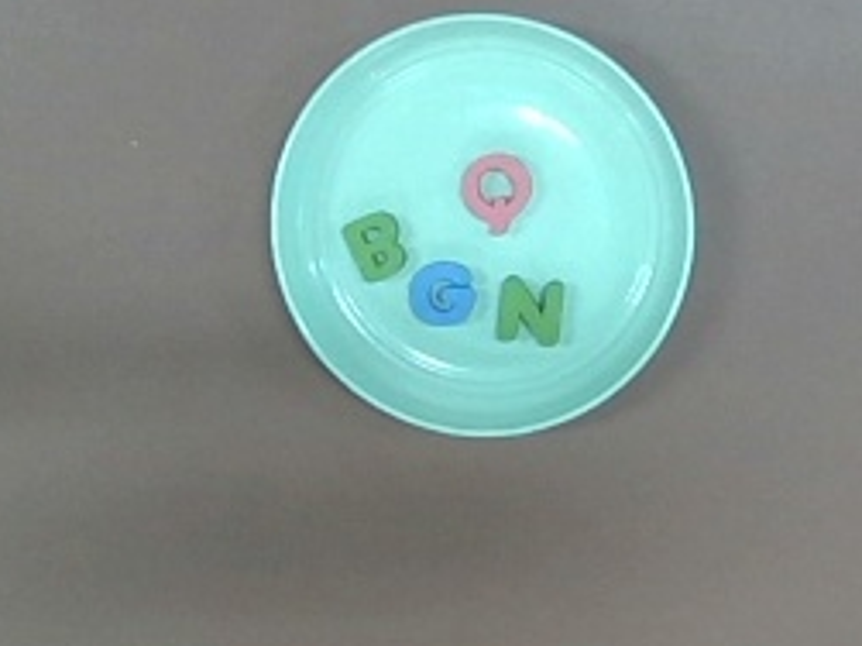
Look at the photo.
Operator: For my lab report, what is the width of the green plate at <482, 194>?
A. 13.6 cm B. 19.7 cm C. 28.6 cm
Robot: B.
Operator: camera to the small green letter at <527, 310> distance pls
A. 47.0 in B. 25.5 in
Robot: B.
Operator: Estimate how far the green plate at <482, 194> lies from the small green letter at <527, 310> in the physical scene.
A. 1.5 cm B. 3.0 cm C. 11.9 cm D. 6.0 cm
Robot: D.
